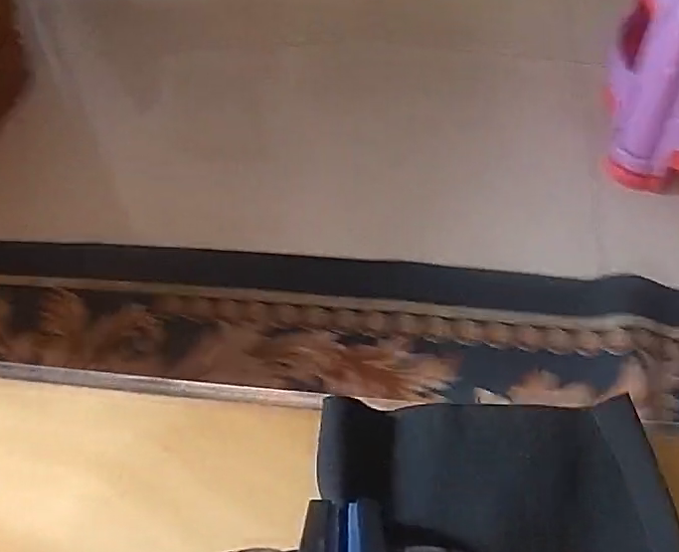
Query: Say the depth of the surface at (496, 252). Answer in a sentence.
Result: Along the camera's viewing axis, the surface at (496, 252) is 0.860 metres out.
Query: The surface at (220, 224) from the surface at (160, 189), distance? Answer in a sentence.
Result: A straight line from the surface at (220, 224) to the surface at (160, 189) would be 0.111 metres long.
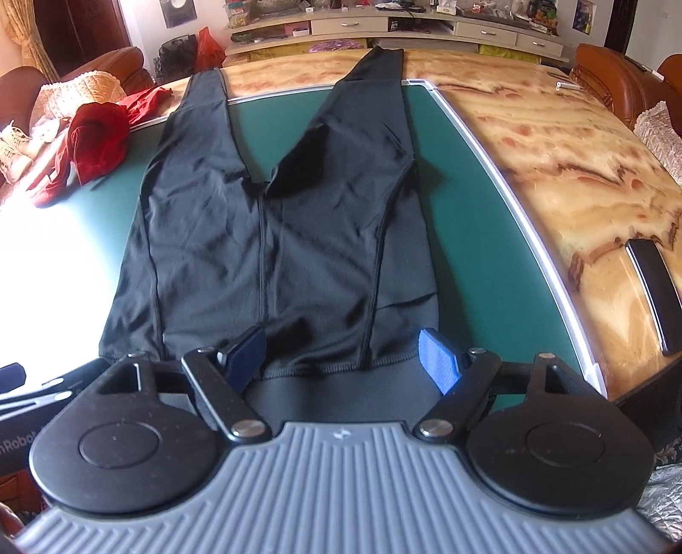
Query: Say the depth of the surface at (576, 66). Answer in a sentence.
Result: Along the camera's viewing axis, the surface at (576, 66) is 1.109 metres out.
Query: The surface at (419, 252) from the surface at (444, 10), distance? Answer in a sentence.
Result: A straight line from the surface at (419, 252) to the surface at (444, 10) would be 2.085 metres long.
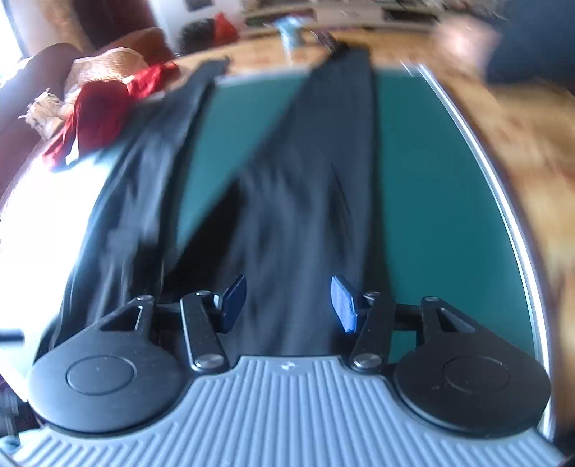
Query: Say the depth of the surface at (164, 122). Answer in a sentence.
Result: Along the camera's viewing axis, the surface at (164, 122) is 0.408 metres out.
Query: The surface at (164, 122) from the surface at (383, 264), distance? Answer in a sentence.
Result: A straight line from the surface at (164, 122) to the surface at (383, 264) would be 0.411 metres long.
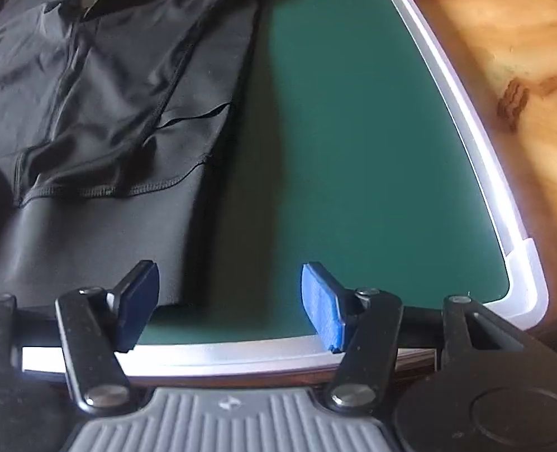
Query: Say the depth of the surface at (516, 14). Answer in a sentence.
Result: Along the camera's viewing axis, the surface at (516, 14) is 0.303 metres out.
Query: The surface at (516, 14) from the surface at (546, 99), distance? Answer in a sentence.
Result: A straight line from the surface at (516, 14) to the surface at (546, 99) would be 0.111 metres long.
